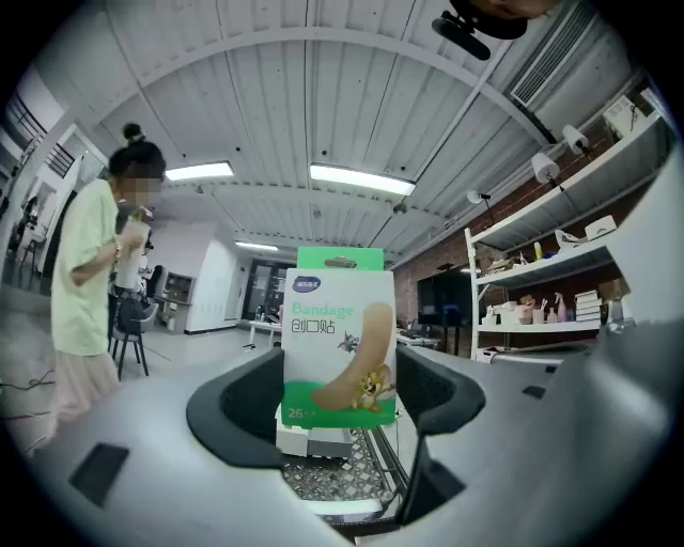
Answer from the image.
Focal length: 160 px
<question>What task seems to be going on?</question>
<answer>Gripping a box of bandages</answer>
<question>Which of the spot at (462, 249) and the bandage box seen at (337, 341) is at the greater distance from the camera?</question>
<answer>The spot at (462, 249).</answer>
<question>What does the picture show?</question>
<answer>A fisheye view of a gripper holding a green and white bandage box in a bright indoor workspace, with a person on the left and shelves on the right.</answer>
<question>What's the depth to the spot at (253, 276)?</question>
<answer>About 4.62 meters.</answer>
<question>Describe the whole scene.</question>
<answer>A gripper holds a green and white box with a bandage and cartoon characters on it, in a large room with a white ceiling and bright lights. A person in a pale top stands on the left with their hair in a bun. White shelves with assorted items stand against a brick wall on the right.</answer>
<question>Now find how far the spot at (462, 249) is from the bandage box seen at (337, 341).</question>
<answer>About 2.77 meters.</answer>
